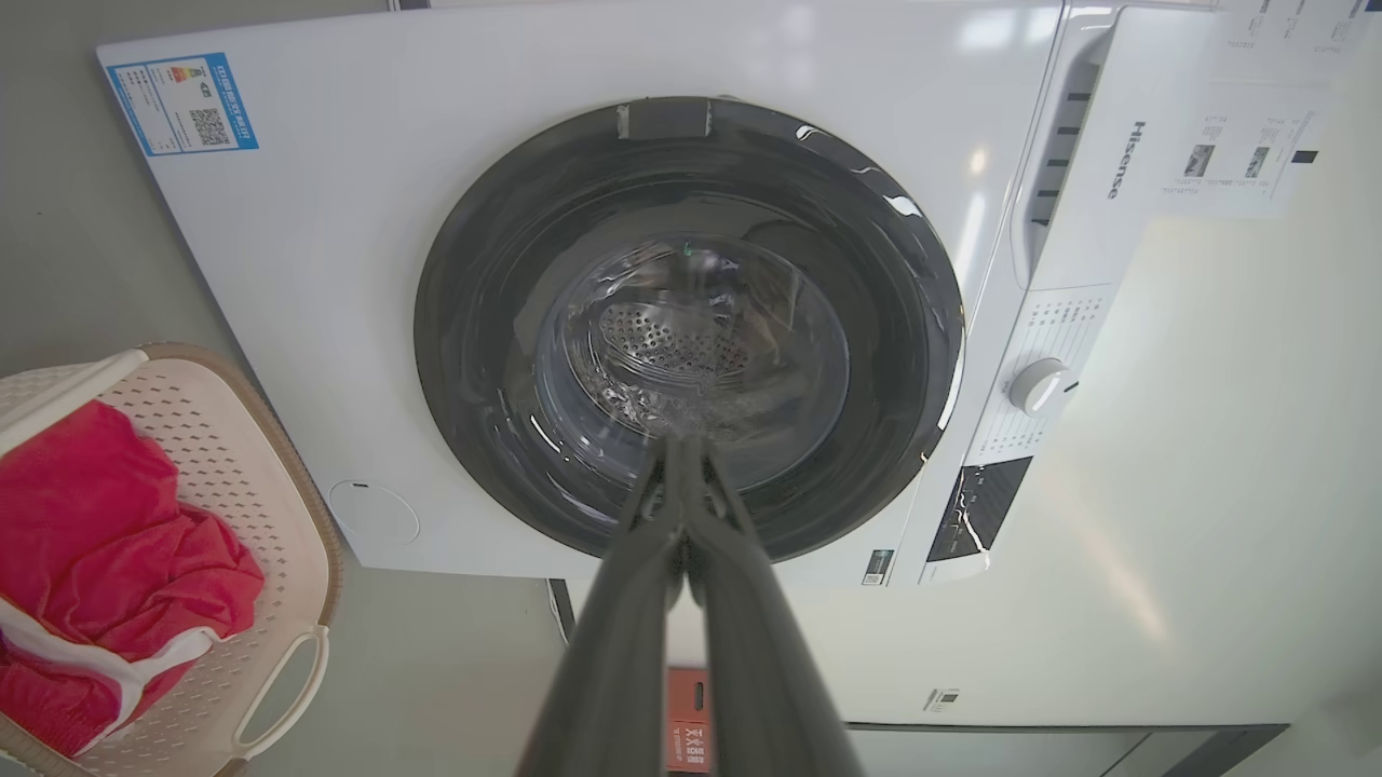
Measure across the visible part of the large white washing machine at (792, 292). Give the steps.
Physical size ≈ 89.5 cm
Endpoints: (214, 292), (1113, 292)
Apparent size = 1113 − 214 = 899 px
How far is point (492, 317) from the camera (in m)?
0.496
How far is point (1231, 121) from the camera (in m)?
0.459
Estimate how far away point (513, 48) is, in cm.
39.9
